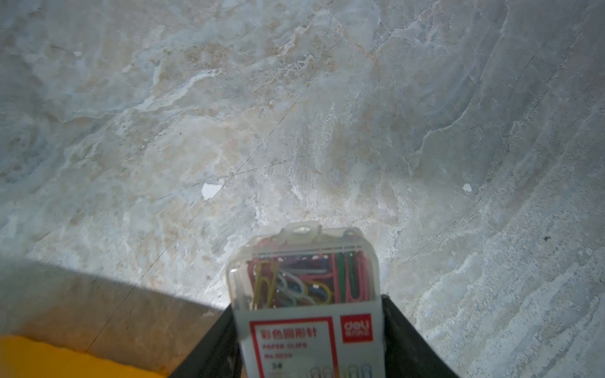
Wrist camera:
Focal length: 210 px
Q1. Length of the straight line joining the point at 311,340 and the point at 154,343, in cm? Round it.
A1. 22

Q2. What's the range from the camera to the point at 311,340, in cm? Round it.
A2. 7

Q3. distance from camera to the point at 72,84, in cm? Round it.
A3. 22

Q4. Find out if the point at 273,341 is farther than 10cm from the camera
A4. no

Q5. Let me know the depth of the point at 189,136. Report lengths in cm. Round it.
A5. 21

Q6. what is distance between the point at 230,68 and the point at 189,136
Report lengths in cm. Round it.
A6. 8

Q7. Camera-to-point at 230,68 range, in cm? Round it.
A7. 21

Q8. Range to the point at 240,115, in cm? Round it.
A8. 21

